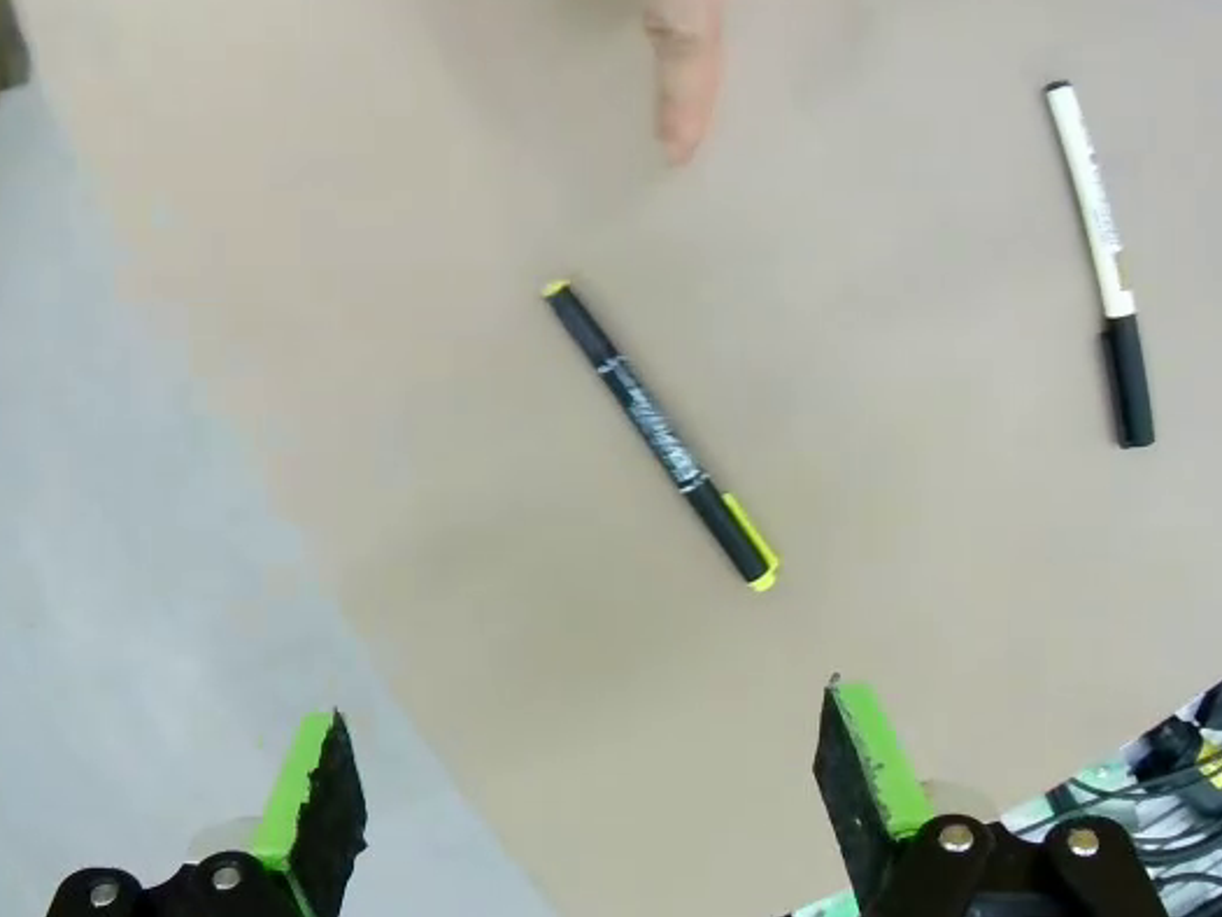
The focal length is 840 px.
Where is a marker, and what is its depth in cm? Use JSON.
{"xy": [725, 515], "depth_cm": 29.7}
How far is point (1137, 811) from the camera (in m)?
0.429
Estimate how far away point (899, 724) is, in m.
0.312
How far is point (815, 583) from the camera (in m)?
0.305
